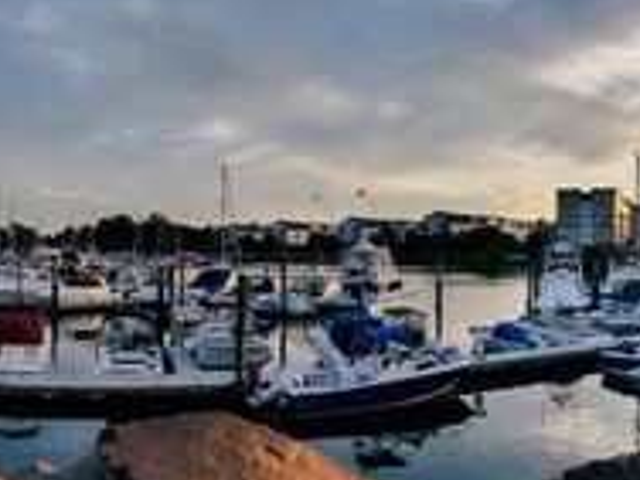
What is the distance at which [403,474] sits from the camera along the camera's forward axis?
1903cm

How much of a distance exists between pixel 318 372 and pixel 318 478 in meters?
18.1

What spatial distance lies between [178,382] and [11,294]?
32.0 metres

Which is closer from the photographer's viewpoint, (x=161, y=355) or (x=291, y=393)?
(x=291, y=393)

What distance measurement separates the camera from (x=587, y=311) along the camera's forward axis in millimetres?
43856

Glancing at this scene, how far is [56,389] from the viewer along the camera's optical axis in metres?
25.0

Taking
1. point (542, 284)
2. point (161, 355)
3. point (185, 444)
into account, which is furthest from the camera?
point (542, 284)

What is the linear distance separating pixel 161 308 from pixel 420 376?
21759 mm

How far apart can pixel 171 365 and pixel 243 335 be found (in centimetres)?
260

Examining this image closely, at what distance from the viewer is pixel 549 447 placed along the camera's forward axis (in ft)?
70.2

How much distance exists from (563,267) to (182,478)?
53046 mm

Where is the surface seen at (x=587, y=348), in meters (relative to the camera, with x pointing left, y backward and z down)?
(-7.62, -32.01, 3.11)

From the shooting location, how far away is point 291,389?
23.5 meters

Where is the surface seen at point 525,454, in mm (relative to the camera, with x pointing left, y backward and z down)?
(-3798, -20711, 3953)

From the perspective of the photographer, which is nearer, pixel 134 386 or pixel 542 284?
pixel 134 386

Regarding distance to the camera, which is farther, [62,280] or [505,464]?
[62,280]

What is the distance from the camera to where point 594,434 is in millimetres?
22856

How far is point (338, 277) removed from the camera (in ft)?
197

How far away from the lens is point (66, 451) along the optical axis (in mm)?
20982

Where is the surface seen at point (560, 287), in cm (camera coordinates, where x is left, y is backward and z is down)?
(-994, -4663, 198)

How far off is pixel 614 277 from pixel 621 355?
21.1m

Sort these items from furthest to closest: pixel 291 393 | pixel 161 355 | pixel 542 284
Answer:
pixel 542 284
pixel 161 355
pixel 291 393

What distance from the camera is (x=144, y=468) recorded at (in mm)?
5855
